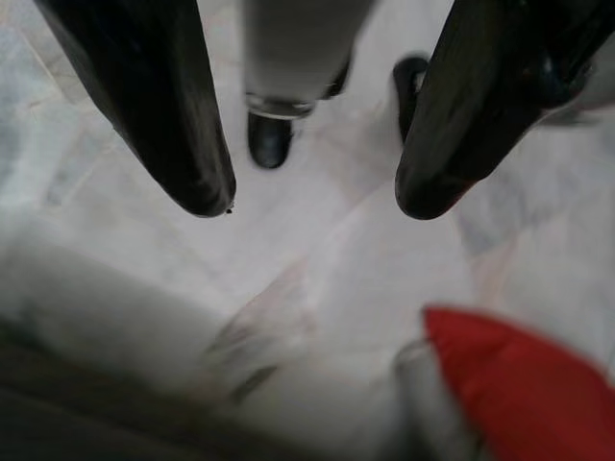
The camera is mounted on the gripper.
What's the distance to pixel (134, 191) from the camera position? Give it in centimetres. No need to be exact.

59 cm.

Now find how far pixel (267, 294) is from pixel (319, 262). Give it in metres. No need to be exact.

0.10 m.

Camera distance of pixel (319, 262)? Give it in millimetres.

639 mm.

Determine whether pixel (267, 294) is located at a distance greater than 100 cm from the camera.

No.

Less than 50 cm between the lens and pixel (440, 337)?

No.

